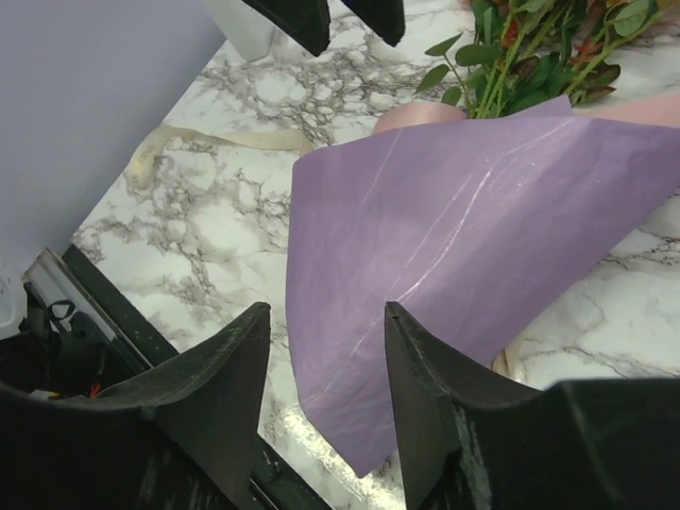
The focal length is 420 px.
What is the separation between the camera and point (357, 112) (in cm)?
49.9

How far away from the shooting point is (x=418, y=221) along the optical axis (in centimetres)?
26.8

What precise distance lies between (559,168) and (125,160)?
68.6 cm

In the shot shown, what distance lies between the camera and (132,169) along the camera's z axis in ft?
2.149

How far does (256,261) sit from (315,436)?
19.8 centimetres

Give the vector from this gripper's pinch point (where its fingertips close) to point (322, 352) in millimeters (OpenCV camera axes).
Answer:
(-8, 45, 134)

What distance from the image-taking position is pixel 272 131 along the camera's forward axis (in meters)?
0.551

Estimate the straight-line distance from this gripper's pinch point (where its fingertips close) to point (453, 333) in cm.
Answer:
13.9

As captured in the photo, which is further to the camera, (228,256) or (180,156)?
(180,156)

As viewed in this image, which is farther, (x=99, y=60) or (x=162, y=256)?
(x=99, y=60)

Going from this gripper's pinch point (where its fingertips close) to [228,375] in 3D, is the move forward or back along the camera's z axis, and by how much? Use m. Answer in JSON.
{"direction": "back", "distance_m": 0.054}

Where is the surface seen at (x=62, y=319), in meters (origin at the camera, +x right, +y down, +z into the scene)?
(-0.377, 0.083, 0.554)

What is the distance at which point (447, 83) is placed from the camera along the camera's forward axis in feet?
1.500

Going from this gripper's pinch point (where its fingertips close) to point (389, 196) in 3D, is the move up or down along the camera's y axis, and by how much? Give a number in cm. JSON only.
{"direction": "up", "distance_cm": 6.2}

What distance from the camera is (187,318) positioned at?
0.471 m

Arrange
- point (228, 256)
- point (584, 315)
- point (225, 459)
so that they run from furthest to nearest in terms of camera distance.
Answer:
point (228, 256)
point (584, 315)
point (225, 459)

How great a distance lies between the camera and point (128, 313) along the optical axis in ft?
1.710

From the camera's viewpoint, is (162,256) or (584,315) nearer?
(584,315)

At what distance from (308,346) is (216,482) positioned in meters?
0.207

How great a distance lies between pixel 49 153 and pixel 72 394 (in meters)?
0.377

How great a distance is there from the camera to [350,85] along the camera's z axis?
0.526 metres

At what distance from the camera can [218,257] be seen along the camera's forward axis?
0.492m

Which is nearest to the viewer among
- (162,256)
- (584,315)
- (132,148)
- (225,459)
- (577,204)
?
(225,459)

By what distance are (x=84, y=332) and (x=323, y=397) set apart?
40.1 centimetres

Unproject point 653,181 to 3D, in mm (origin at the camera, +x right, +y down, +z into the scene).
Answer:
(183, -45, 243)

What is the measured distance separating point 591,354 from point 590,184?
12.8cm

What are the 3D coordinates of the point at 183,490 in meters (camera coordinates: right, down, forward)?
(-0.027, 0.040, 0.070)
